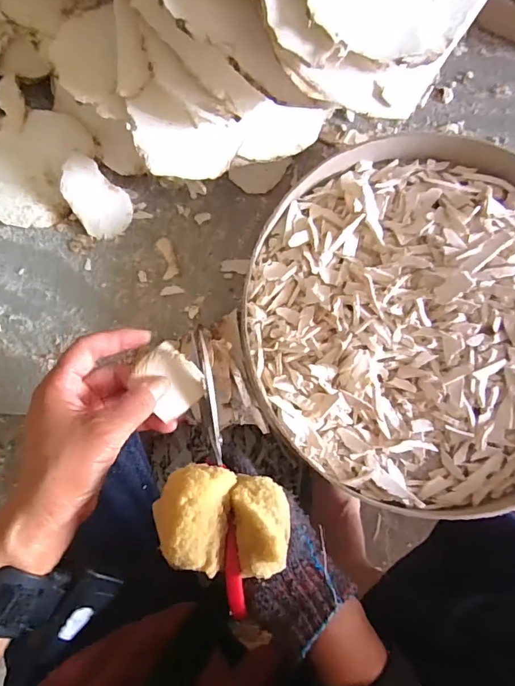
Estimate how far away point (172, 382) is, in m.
0.318
